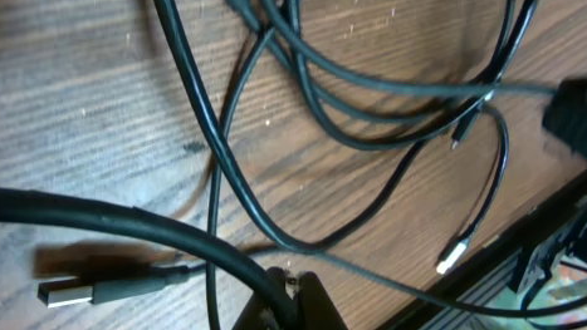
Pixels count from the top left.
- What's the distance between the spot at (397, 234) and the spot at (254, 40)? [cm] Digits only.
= 16.7
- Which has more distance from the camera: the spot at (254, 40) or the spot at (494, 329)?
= spot at (494, 329)
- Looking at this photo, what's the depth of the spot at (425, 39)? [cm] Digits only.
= 18.3
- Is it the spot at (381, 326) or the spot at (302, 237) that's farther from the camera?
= spot at (381, 326)
